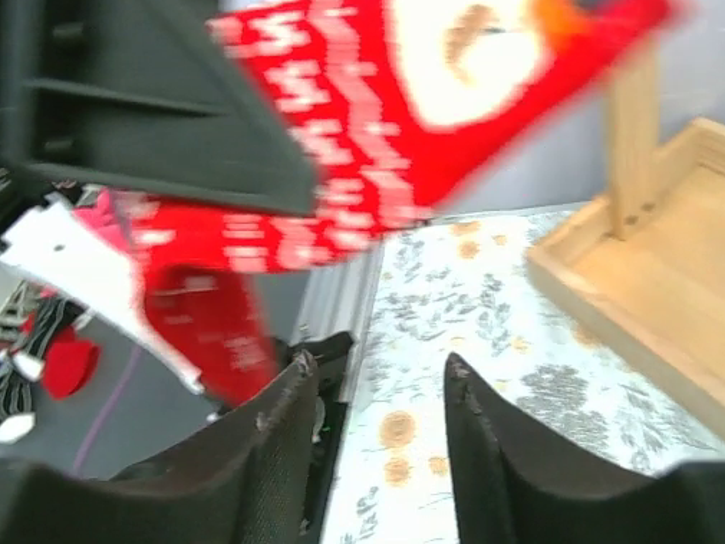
What depth would a depth sensor at the camera report for the spot at <351, 455> in centimetres? Answer in JSON.

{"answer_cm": 53.3}

I need to know which of the spot at <52, 151> and the spot at <587, 125> is farther from the camera. Answer in JSON.

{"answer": "spot at <587, 125>"}

Between the spot at <541, 162> and the spot at <53, 227>, which is nearer the lens? Answer in JSON.

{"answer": "spot at <53, 227>"}

